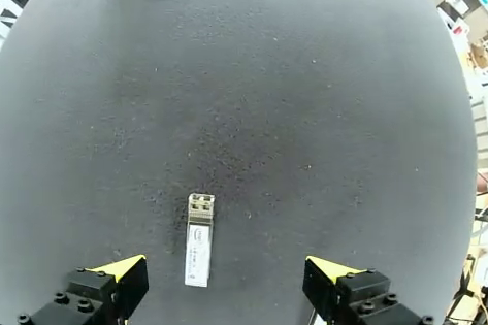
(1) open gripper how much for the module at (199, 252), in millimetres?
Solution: 15
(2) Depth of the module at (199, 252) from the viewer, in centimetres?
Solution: 11.9
